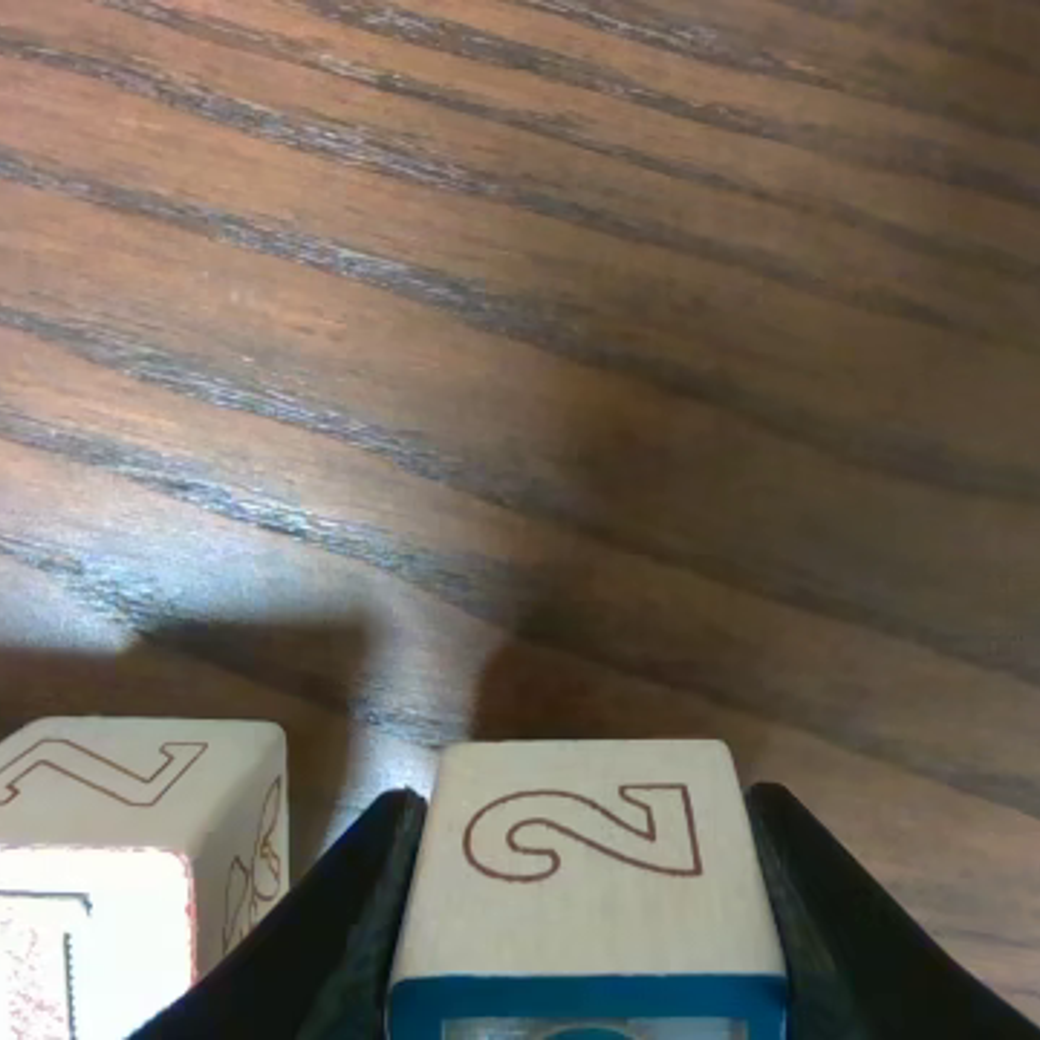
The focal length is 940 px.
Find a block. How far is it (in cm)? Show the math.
Location: (587, 914)
Edges: (411, 889), (764, 889)
Apparent size = 764 - 411 = 353 px
Actual size: about 2.9 cm
Distance from the camera = focal length * actual size / apparent size = 940 * 2.9 / 353 = 7.7 cm
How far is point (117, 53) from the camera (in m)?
0.10
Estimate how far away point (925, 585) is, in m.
0.11
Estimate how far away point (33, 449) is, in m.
0.10
